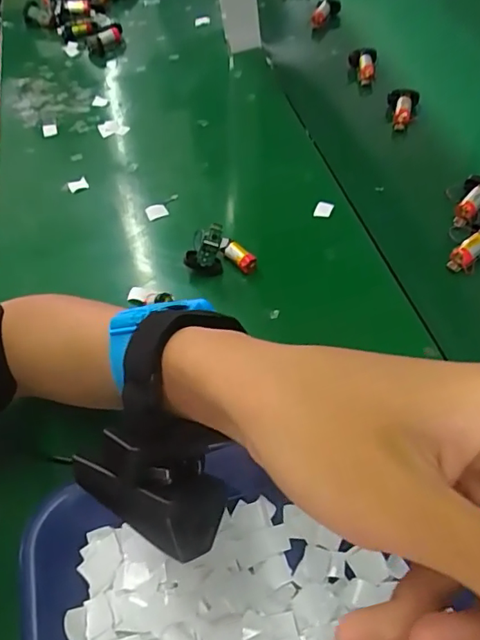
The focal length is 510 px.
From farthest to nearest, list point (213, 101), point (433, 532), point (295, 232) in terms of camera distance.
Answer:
point (213, 101) → point (295, 232) → point (433, 532)

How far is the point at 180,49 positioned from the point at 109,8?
17.4 cm

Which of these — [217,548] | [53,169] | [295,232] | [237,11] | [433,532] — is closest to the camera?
[433,532]

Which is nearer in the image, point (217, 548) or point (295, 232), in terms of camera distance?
point (217, 548)

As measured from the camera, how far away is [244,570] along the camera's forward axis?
0.301m

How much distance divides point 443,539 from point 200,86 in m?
0.616

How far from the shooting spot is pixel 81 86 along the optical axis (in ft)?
2.150

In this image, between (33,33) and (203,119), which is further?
(33,33)

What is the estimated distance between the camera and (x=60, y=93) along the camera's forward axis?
2.125 ft

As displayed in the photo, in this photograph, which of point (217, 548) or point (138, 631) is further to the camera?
point (217, 548)

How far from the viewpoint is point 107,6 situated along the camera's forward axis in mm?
773

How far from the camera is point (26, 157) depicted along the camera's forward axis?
576 mm

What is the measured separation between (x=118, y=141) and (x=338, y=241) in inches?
11.22

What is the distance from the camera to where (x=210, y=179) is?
1.736 ft

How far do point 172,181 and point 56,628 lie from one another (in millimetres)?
394

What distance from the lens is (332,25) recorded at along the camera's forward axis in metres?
0.722

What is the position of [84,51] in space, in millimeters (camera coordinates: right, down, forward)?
(-219, -379, 719)

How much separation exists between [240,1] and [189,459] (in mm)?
683

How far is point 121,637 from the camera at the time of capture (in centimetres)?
27.9

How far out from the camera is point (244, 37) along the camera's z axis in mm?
675

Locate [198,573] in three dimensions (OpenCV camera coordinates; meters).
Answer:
(-0.025, 0.150, 0.302)

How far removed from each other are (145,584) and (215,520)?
12.7 cm

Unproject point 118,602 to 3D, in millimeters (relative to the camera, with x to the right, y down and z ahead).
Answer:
(-70, 163, 294)
